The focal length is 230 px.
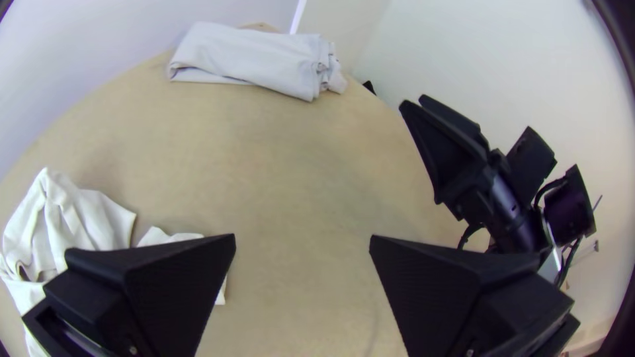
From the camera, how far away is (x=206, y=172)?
10.45 inches

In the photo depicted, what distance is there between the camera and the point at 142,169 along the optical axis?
0.790 feet

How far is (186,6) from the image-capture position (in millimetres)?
359

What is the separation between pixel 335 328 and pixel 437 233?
0.225 metres

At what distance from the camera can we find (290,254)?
248 millimetres

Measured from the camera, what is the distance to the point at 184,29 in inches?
16.22

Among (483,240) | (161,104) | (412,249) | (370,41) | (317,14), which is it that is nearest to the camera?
(412,249)

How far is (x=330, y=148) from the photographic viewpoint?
33.6cm

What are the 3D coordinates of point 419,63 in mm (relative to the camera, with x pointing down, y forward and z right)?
(-811, 1241, 795)

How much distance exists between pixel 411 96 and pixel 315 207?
1.549 metres

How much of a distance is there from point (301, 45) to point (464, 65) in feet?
4.187

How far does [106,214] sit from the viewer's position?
19.9cm

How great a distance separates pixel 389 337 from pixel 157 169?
1.192ft

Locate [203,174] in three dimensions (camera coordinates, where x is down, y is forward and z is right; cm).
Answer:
(-1.1, 26.3, -12.1)

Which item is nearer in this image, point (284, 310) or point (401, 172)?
point (284, 310)

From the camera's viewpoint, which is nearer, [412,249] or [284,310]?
[412,249]

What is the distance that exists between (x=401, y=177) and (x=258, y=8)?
624 mm

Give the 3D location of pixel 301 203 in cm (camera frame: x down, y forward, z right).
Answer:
(2.6, 28.1, 0.0)

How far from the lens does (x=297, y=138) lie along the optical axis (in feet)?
1.075

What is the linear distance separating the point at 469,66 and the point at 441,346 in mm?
1581

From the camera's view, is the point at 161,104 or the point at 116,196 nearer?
the point at 116,196

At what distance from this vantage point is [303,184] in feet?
0.966

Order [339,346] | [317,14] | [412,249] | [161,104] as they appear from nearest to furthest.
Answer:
[412,249]
[339,346]
[161,104]
[317,14]
